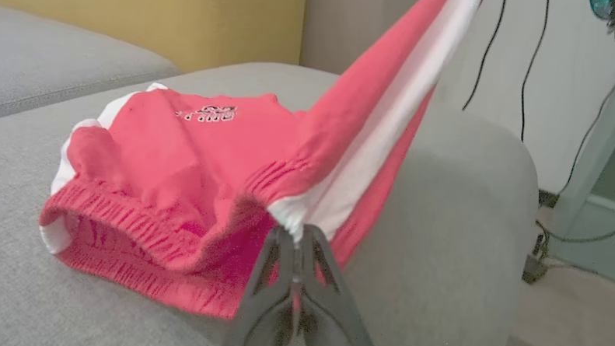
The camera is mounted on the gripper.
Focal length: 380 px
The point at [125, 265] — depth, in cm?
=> Approx. 18.9 cm
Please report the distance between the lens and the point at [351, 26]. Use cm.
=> Approx. 94.1 cm
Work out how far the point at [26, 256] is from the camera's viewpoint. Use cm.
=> Approx. 19.7 cm
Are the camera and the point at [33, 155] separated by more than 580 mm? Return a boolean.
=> False
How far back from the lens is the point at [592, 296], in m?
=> Approx. 0.791 m
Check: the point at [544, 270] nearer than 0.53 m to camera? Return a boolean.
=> False
